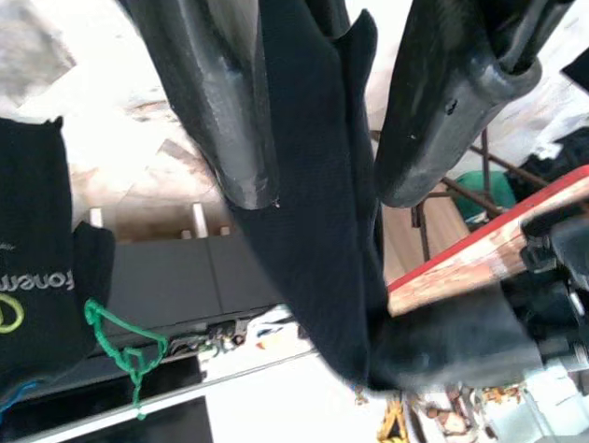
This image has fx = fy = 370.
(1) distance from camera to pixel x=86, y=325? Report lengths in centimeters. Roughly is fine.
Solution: From the lens, pixel x=86, y=325 is about 76 cm away.
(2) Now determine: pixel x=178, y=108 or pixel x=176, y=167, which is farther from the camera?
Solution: Of pixel x=178, y=108 and pixel x=176, y=167, the one farther from the camera is pixel x=176, y=167.
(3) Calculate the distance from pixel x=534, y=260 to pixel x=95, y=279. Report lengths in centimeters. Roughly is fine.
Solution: Pixel x=534, y=260 and pixel x=95, y=279 are 86 cm apart.
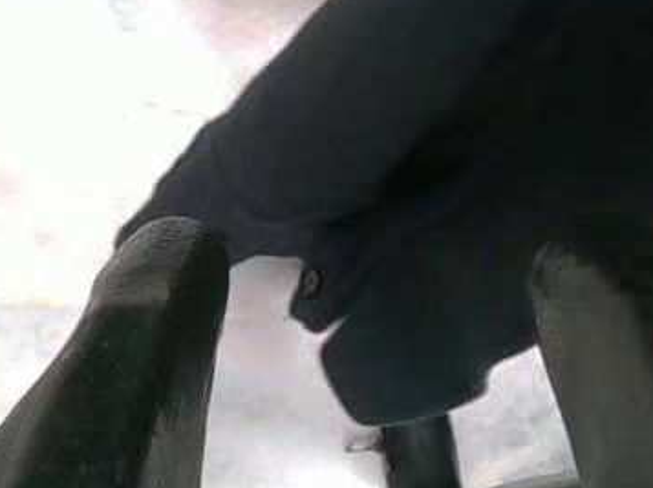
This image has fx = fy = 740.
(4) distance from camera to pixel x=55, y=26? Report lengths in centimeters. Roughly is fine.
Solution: From the lens, pixel x=55, y=26 is about 65 cm away.
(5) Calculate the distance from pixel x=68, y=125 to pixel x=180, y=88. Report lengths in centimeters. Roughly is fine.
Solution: Pixel x=68, y=125 and pixel x=180, y=88 are 10 cm apart.
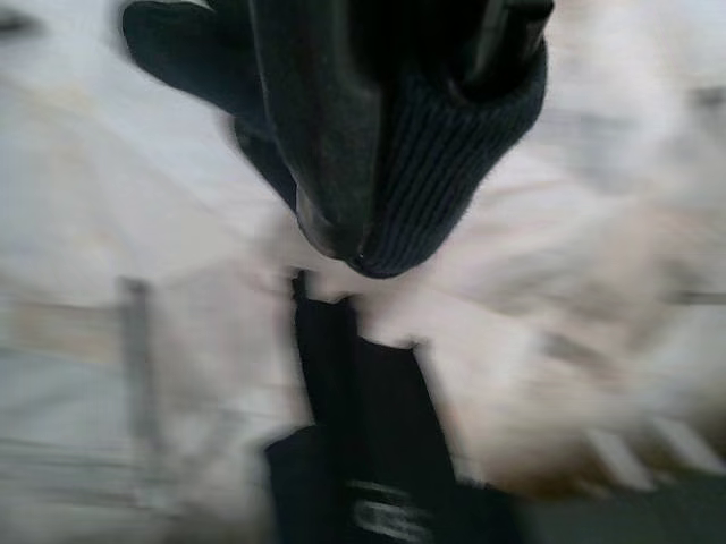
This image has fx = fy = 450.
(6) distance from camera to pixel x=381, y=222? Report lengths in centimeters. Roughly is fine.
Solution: From the lens, pixel x=381, y=222 is about 7 cm away.
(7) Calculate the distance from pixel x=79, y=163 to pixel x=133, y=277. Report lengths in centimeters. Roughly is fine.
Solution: Pixel x=79, y=163 and pixel x=133, y=277 are 21 cm apart.
